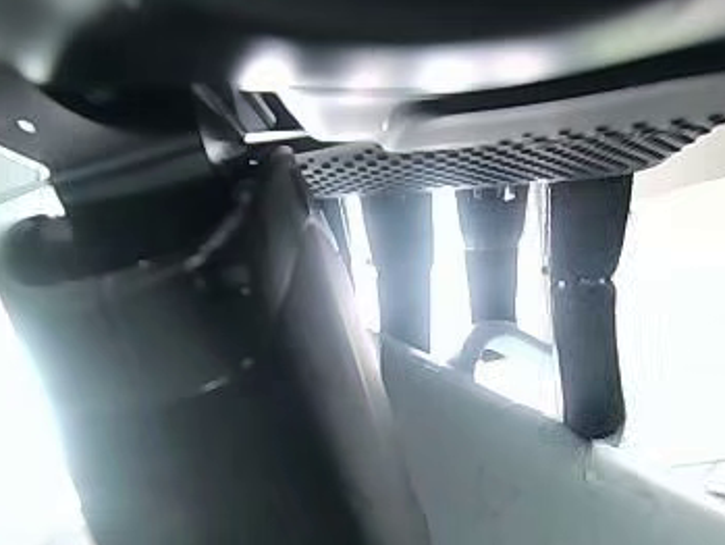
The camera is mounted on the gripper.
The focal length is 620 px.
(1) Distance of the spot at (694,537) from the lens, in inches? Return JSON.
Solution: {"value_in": 5.2}
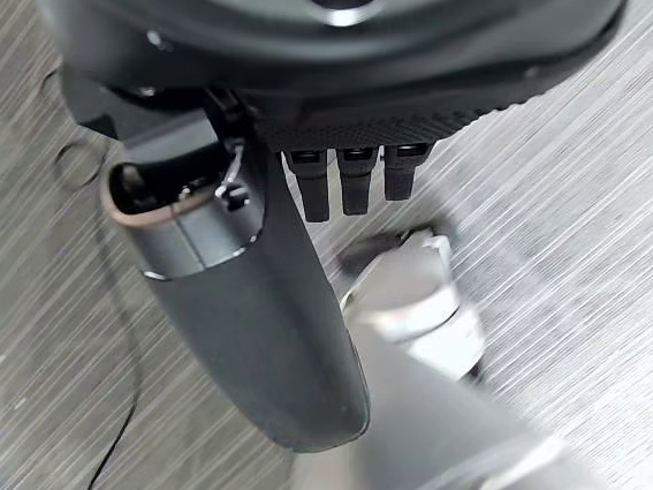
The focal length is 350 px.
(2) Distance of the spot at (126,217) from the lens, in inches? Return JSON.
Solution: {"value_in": 2.4}
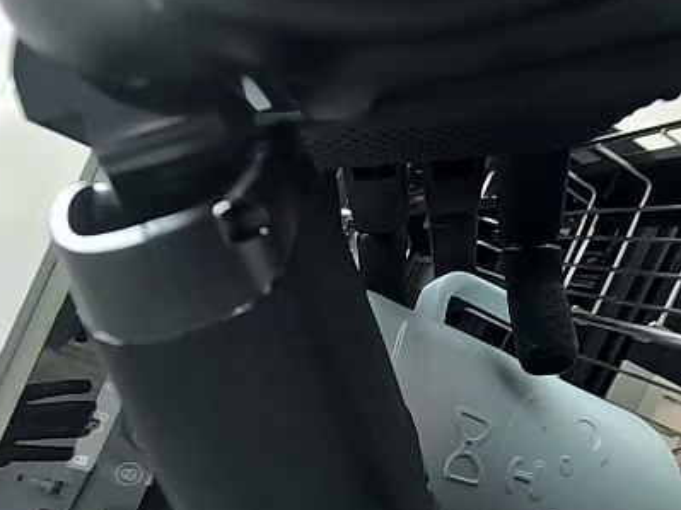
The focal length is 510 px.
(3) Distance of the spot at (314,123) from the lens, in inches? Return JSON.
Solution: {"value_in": 2.5}
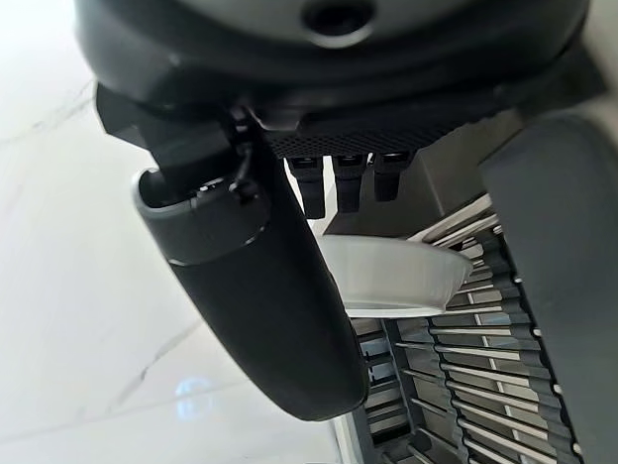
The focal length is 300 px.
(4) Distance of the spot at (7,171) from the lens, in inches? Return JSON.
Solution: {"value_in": 20.1}
